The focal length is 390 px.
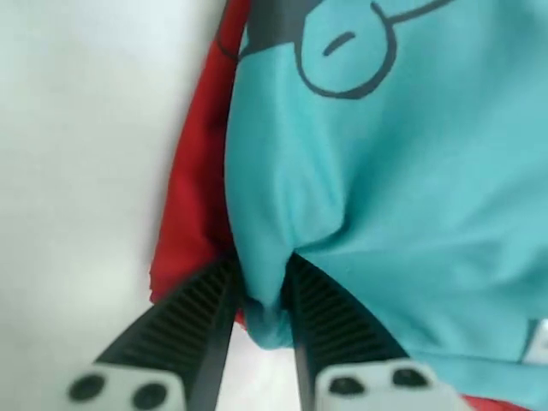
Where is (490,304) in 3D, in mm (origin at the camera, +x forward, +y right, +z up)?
(140, 75, -36)

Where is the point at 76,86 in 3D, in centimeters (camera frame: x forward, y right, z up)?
(13.4, -7.1, 4.1)

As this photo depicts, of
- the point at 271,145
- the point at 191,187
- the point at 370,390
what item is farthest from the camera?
the point at 191,187

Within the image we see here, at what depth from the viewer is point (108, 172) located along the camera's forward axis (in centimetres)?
13.9

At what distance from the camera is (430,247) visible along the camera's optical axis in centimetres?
13.1

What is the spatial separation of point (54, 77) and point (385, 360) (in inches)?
5.38

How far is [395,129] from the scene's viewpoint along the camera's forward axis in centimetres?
11.6

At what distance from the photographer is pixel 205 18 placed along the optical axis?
0.436 ft

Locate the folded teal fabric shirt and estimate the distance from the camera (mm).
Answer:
(386, 171), 119 mm

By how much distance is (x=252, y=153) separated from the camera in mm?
108

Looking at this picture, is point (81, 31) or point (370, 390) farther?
point (81, 31)

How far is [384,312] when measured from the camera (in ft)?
0.458

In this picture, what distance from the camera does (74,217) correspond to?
14.0cm

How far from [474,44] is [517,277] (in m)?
0.082

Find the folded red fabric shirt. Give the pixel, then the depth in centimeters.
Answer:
(193, 214), 13.2 centimeters

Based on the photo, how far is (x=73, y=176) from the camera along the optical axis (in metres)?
0.138

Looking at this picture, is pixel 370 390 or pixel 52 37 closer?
pixel 370 390

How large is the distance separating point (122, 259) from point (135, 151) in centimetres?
4.0
